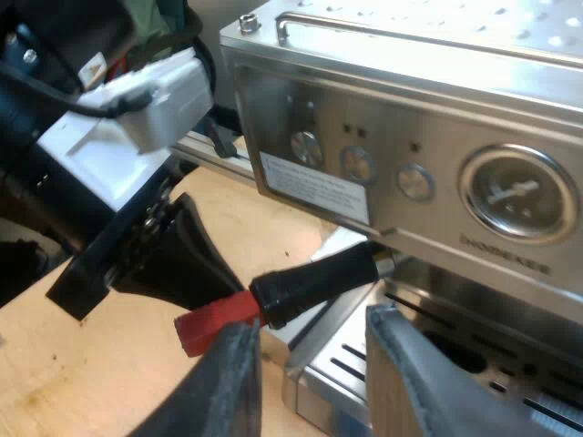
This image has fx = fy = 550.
[request] Figure out the depth difference between the handle at [314, 278] and the closer pressure gauge at [515, 196]
[reply] The handle at [314, 278] sits 12.4cm further back.
[request] If you stretched a string from the handle at [314, 278] straight to the pressure gauge at [515, 196], how long would it be?
[reply] About 15.1cm, straight-line.
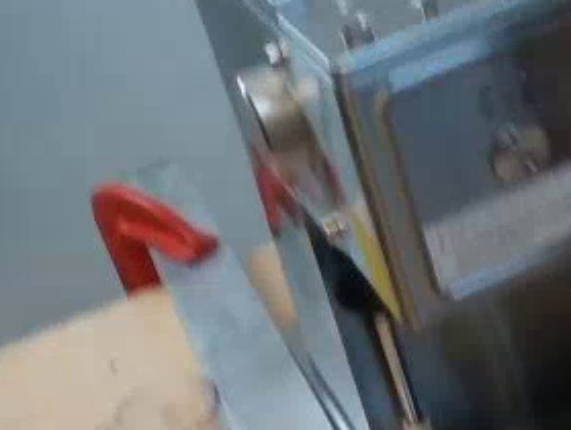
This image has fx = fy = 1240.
[request] Figure out the depth difference between the point at [11, 113] and the closer point at [316, 87]
[reply] The point at [11, 113] sits 107.9cm further back.
[request] If you stretched a string from the point at [62, 146] straight to the espresso machine at [557, 37], how long would it be?
[reply] About 118.1cm, straight-line.
